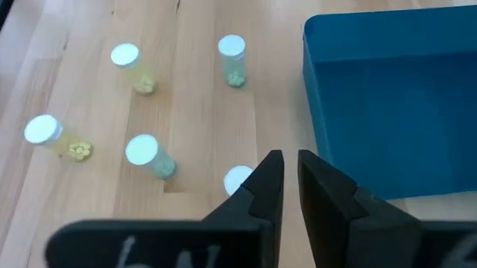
[request] Camera-to-blue bin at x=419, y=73 range in m? Answer in a sentence.
[reply] The camera is 0.331 m from the blue bin.
[request] Camera-to-white cap at x=43, y=128 range in m? Answer in a sentence.
[reply] The camera is 0.226 m from the white cap at x=43, y=128.
[request] Camera-to-small round medicine bottle at x=125, y=54 range in m? Answer in a sentence.
[reply] The camera is 0.266 m from the small round medicine bottle at x=125, y=54.
[request] If I want the fingers aimed exactly at the small round medicine bottle at x=125, y=54, how do I shift them without going forward in m? Answer in a sentence.
[reply] The offset is 0.142 m to the left and 0.022 m up.
[request] How far must the arm move sideways so the gripper is aligned with the white cap at x=43, y=128 in m? Tell me briefly.
[reply] 0.191 m to the left or so.
[request] What left-right shift would put the TCP in line with the blue bin in m? Reply in plain English.
[reply] 0.180 m to the right to line up with the blue bin.
